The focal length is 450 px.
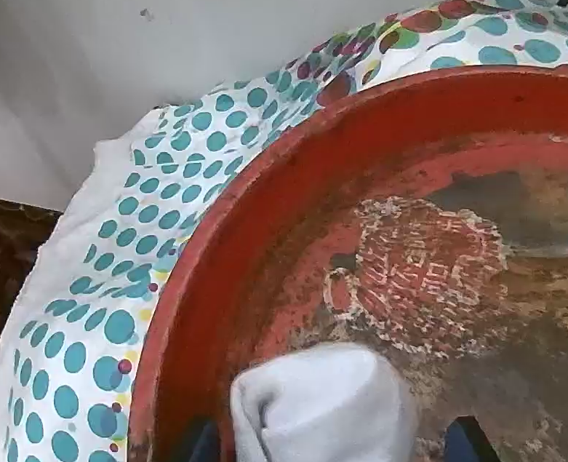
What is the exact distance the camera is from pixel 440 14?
27.7cm

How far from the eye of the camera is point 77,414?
0.283 meters

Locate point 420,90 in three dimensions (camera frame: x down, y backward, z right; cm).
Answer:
(-6.9, -20.2, 6.3)

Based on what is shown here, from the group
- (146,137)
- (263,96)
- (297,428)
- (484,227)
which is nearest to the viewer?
(297,428)

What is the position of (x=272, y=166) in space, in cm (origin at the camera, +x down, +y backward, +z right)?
(-2.6, -17.9, -0.5)

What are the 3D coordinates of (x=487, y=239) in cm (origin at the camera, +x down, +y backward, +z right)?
(0.1, -18.1, 8.8)

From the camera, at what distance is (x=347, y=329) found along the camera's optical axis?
0.167m

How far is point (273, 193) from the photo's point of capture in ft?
0.601

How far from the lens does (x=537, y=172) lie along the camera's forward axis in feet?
0.658

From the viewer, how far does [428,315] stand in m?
0.164

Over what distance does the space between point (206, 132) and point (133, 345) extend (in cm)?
26.9

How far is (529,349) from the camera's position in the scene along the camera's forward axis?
0.146m

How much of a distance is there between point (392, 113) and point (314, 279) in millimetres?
87

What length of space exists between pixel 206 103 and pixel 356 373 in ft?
1.500

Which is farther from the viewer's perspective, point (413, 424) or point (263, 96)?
point (263, 96)

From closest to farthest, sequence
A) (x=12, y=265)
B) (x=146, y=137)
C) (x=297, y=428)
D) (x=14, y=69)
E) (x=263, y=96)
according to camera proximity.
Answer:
1. (x=297, y=428)
2. (x=263, y=96)
3. (x=146, y=137)
4. (x=14, y=69)
5. (x=12, y=265)

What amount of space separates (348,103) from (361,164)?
30mm

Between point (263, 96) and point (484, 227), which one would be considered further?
point (263, 96)

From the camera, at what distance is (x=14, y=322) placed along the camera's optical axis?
39.4 centimetres

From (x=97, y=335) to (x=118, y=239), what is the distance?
161mm

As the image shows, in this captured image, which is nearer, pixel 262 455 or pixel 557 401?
pixel 262 455

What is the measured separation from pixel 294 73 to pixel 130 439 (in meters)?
0.399

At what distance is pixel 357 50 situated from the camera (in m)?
0.339
